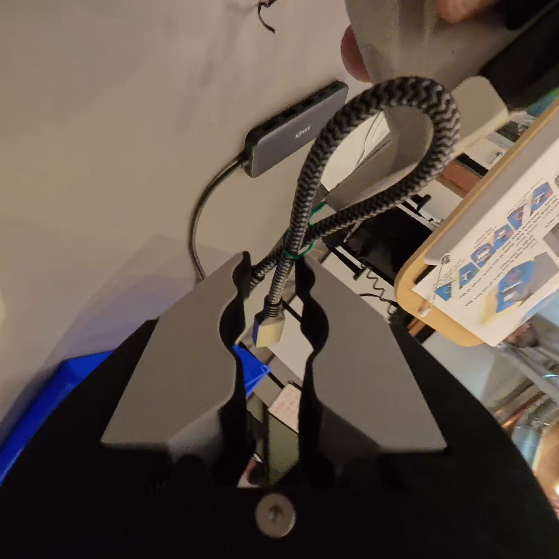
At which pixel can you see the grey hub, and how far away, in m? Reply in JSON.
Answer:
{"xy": [288, 132], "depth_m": 0.268}

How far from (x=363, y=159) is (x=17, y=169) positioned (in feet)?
1.41

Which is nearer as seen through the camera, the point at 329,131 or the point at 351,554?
the point at 351,554

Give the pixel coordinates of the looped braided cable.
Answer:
(381, 153)

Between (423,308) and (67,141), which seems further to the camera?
(423,308)

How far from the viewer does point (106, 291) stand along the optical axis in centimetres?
24.3

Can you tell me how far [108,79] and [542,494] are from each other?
0.20 meters

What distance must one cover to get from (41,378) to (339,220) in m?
0.26

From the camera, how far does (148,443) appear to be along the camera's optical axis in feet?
0.20

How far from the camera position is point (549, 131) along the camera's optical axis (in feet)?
1.11

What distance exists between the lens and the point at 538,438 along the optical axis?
2.89 metres

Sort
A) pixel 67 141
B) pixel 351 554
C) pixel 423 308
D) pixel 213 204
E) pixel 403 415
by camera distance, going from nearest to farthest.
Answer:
pixel 351 554 → pixel 403 415 → pixel 67 141 → pixel 213 204 → pixel 423 308

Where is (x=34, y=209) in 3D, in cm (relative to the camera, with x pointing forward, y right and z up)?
(15.9, -11.9, 3.4)

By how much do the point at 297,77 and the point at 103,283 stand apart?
0.21m

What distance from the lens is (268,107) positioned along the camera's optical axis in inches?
9.71

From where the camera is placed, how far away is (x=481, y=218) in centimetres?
35.8

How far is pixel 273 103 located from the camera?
9.73 inches

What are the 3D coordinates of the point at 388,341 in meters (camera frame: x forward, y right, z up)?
(0.089, 0.029, -0.017)

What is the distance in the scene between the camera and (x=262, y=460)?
10.863 feet
